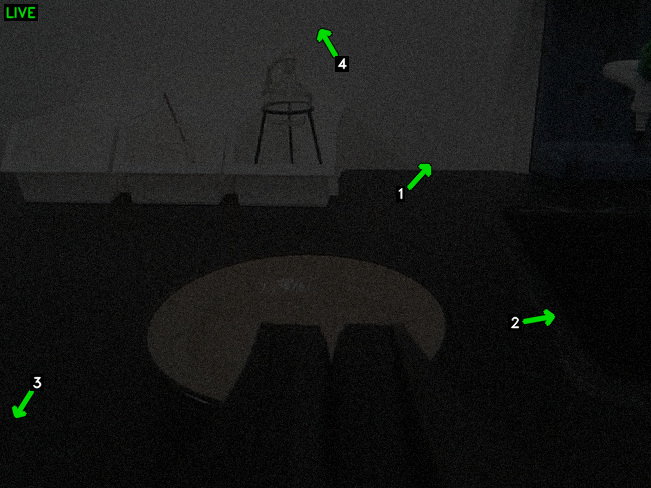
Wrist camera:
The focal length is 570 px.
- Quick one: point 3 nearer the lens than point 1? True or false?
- True
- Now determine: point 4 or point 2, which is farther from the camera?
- I'd go with point 4.
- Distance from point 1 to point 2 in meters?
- Close to 0.511 m.
